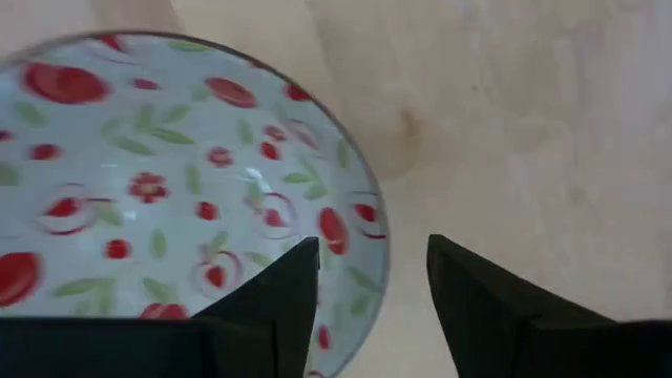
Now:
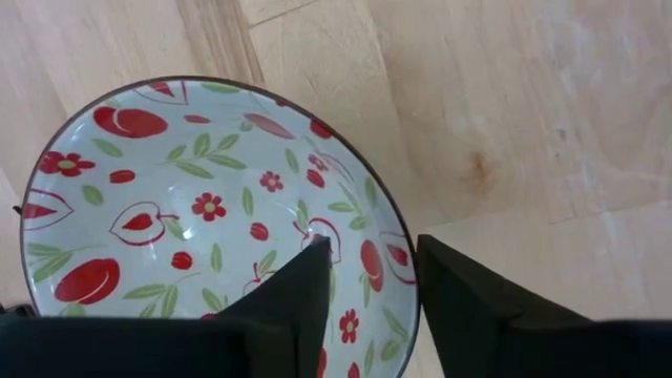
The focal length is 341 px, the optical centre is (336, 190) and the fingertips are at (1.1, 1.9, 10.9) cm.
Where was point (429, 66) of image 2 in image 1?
[357, 27]
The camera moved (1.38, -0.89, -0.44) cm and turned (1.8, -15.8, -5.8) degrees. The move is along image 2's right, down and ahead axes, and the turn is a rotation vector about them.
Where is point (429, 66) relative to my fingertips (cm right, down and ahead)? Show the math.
Match in image 1: (357, 27)
Lens distortion: small
With the camera's turn undone = (357, 27) rotated by (-1.8, 15.8, 5.8) degrees = (472, 38)
Disparity in x = 472 - 429 = 43 px
Pixels from centre = 472 - 336 = 136 px
Depth = (focal length * move right - pixels from centre * move ahead) / disparity = (341 * 1.38 - 136 * (-0.44)) / 43 = (470.58 - (-59.84)) / 43 = 530.42 / 43 = 12.3 cm
Right of the camera = (x - centre x) * depth / focal length = (429 - 336) * 12.3 / 341 = 3.4 cm
Down from the camera = (y - centre y) * depth / focal length = (66 - 190) * 12.3 / 341 = -4.5 cm
Offset = (right, down, depth) - fingertips = (3.4, -4.5, 12.3) - (1.1, 1.9, 10.9) = (2.3, -6.4, 1.4) cm
Is that point where the fingertips would close? no
